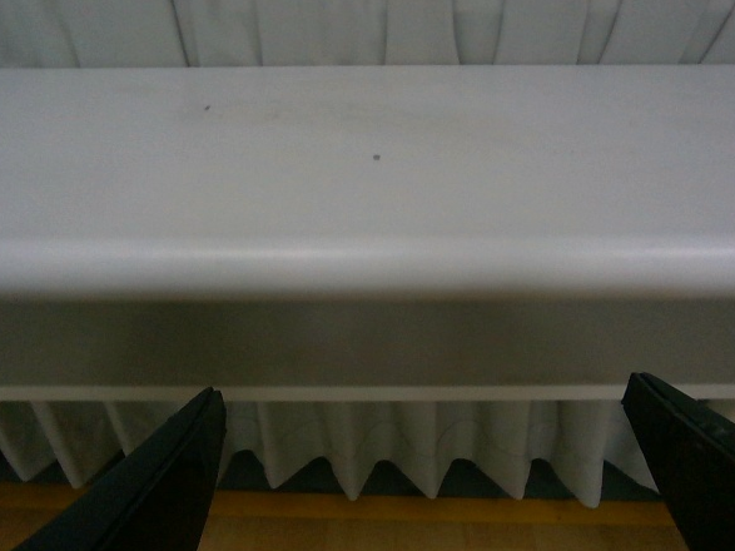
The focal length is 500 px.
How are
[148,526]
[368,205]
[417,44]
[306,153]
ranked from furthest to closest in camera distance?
[417,44] > [306,153] > [368,205] > [148,526]

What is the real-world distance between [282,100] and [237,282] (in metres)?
0.28

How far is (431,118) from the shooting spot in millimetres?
424

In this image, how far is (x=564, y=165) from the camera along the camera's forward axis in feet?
1.13

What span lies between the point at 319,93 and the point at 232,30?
0.12m

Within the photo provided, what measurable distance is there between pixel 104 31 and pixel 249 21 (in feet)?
0.52

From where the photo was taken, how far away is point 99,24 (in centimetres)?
51.6

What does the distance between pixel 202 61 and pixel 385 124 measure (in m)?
0.26

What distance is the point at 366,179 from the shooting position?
32.6cm

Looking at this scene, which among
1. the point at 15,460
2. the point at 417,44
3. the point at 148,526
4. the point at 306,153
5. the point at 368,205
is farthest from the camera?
the point at 15,460

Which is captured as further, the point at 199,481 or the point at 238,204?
the point at 238,204

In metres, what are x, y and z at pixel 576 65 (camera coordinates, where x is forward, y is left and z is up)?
(0.541, -0.227, 0.228)

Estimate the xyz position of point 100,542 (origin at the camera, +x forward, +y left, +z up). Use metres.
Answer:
(0.061, 0.033, -0.033)

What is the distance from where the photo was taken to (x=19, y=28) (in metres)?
0.51

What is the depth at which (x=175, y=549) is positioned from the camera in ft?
0.26

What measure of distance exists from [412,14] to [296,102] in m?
0.15

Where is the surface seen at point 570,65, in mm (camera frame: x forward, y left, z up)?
(541, -220, 228)

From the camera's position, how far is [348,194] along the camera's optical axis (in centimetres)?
31.0

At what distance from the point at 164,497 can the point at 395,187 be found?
10.40 inches

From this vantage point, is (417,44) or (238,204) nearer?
(238,204)

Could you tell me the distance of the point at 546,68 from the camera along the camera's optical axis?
21.46 inches

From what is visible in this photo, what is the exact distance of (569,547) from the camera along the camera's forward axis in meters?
0.79

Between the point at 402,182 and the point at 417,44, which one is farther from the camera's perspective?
the point at 417,44
